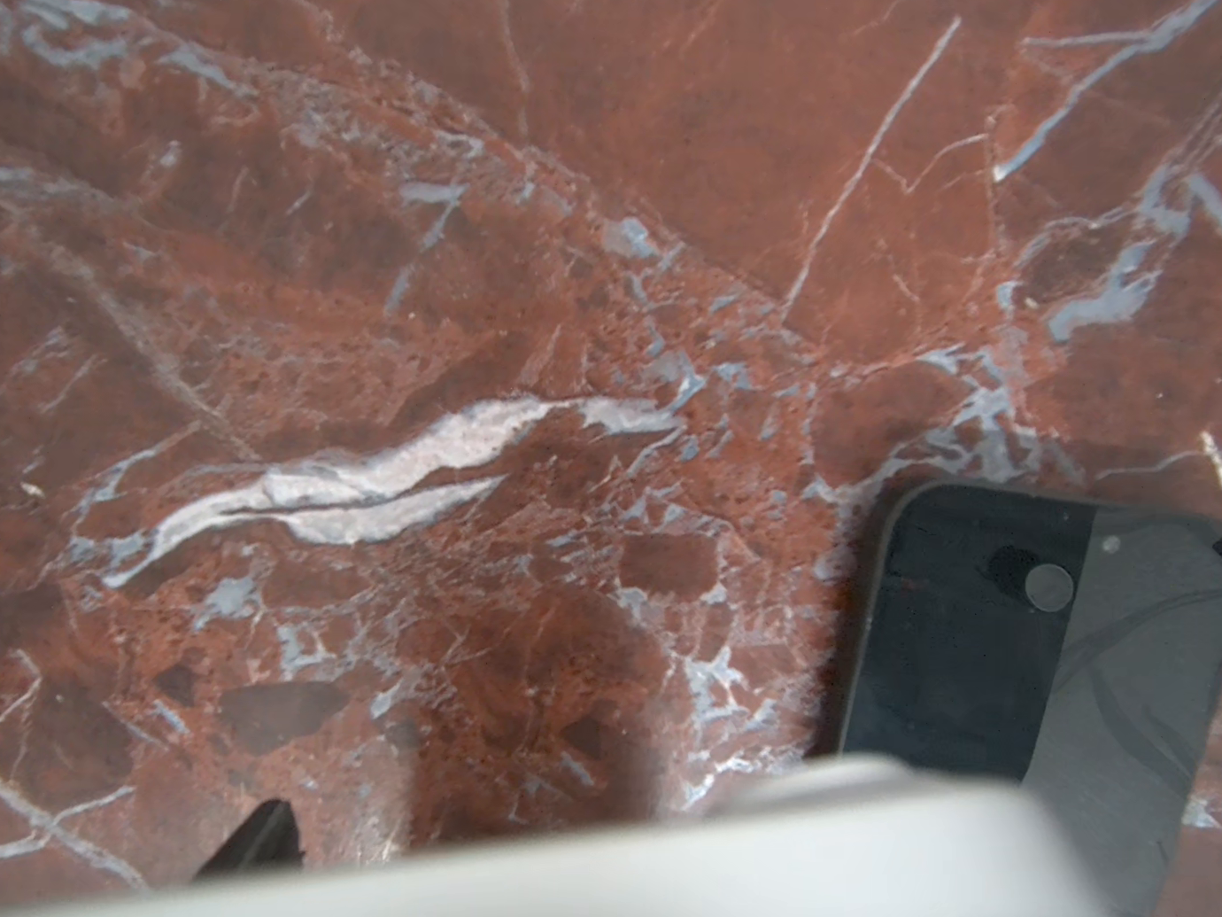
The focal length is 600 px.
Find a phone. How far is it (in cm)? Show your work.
Pixel: (1048, 633)
Edge pixels: (841, 731), (1176, 834)
Size in pixels = √((1176 − 841)² + (834 − 731)²) = 350 px
Actual size ≈ 7.4 cm
Distance from the camera = focal length × actual size / size in pixels = 600 × 7.4 / 350 = 12.7 cm
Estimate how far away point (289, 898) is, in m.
0.068
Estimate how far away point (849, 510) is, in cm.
12.4
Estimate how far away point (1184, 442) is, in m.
0.122
